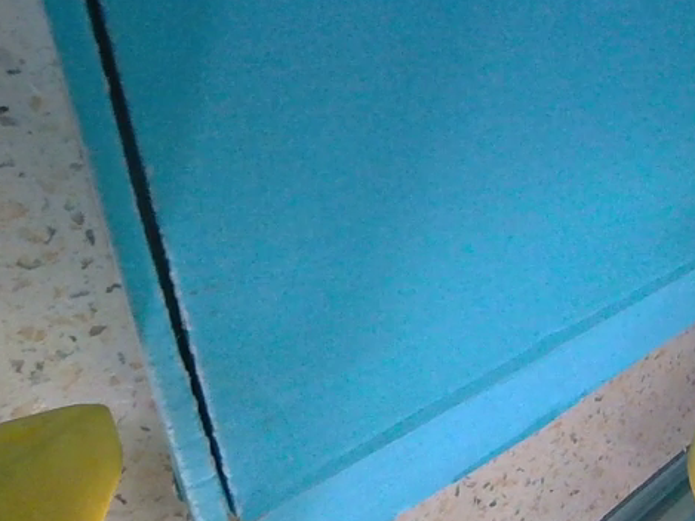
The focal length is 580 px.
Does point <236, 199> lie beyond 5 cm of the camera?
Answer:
yes
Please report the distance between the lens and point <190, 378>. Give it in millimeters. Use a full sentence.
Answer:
Point <190, 378> lies at roughly 99 mm from the camera.
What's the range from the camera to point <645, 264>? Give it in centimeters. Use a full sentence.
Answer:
In this image, the depth of point <645, 264> is roughly 16.1 cm.
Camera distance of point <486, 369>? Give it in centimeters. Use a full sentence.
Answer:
Relative to the camera, point <486, 369> sits at a depth of 13.5 cm.
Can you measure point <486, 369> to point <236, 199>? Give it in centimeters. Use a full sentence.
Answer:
Going straight from point <486, 369> to point <236, 199> covers 7.3 cm.
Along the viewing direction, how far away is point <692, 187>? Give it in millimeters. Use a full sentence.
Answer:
The range from the camera to point <692, 187> is 165 mm.
